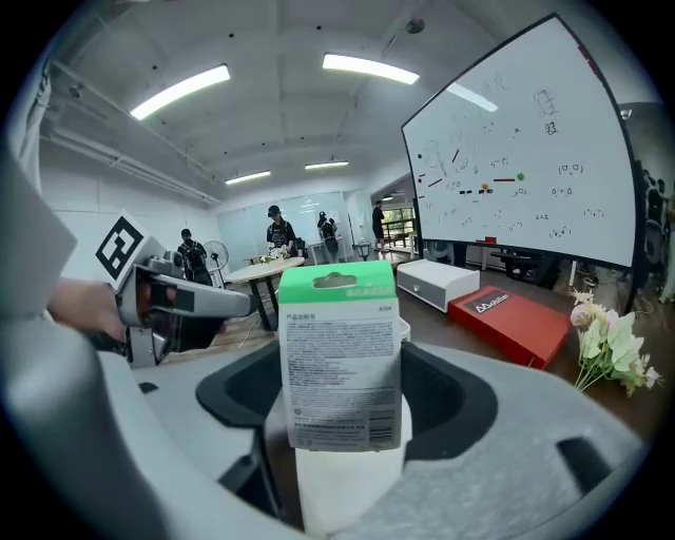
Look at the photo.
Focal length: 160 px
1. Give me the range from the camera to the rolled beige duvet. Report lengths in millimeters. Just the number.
rolled beige duvet not visible
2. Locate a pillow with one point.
not found
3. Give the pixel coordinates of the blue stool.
not in view
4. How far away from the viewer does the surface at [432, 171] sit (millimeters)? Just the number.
831
